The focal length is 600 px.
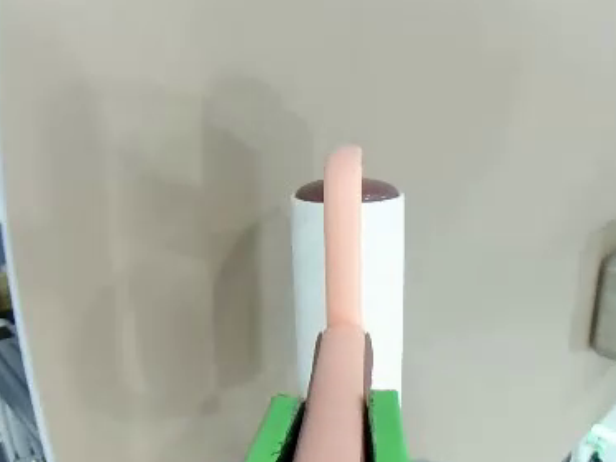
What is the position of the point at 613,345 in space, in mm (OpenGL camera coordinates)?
(309, -113, -545)

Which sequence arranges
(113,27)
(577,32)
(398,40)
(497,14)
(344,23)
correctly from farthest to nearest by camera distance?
(577,32) > (497,14) > (398,40) > (344,23) > (113,27)

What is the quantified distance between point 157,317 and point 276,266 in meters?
0.064

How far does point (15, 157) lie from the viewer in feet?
0.625

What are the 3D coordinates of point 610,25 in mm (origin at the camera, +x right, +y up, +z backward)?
(285, 200, -500)

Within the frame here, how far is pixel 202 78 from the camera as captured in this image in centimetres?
23.5

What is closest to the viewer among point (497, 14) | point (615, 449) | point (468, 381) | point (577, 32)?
point (497, 14)

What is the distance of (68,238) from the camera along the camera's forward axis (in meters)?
0.209

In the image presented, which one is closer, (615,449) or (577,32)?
(577,32)

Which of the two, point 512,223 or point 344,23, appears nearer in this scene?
point 344,23

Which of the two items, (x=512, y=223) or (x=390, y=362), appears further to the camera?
(x=512, y=223)

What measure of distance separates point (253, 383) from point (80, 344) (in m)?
0.092

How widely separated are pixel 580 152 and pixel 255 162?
34.4 cm

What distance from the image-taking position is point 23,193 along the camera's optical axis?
7.68 inches

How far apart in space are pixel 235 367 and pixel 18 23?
0.174 meters

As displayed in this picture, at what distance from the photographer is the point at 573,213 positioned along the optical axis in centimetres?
49.0

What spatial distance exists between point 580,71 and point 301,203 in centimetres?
36.9

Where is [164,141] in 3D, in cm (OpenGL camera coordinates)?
(-5.6, 3.5, -22.9)

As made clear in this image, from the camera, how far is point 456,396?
406 mm

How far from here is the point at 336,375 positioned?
153 mm

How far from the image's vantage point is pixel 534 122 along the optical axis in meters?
0.419

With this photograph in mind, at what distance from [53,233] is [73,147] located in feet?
0.104

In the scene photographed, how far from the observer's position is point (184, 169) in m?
0.237
